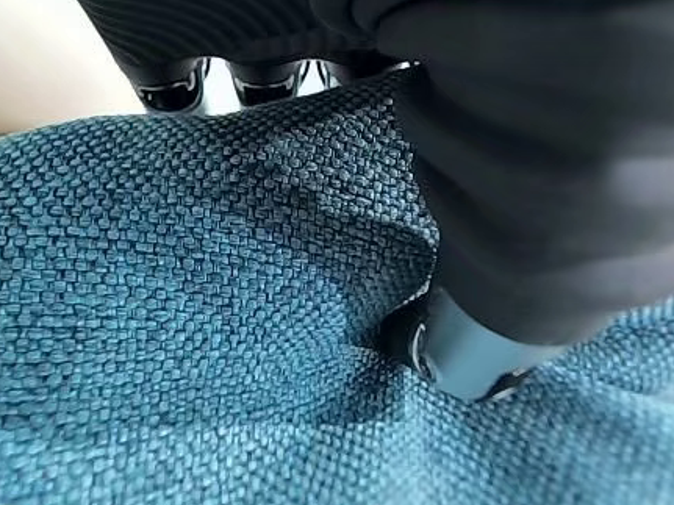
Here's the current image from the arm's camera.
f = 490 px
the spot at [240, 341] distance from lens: 84 millimetres.
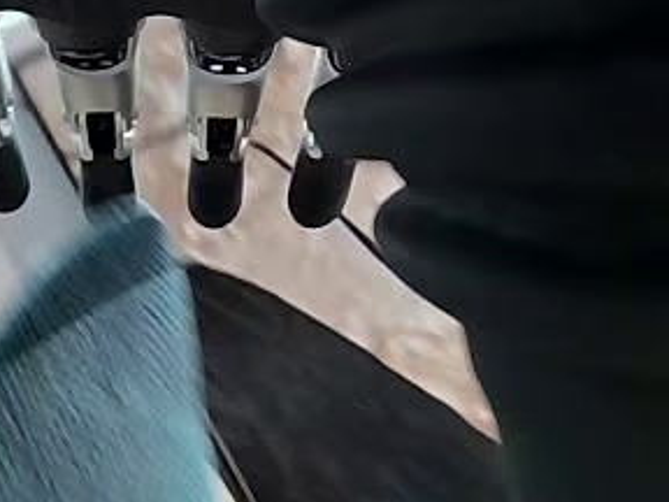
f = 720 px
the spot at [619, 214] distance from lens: 59 millimetres.
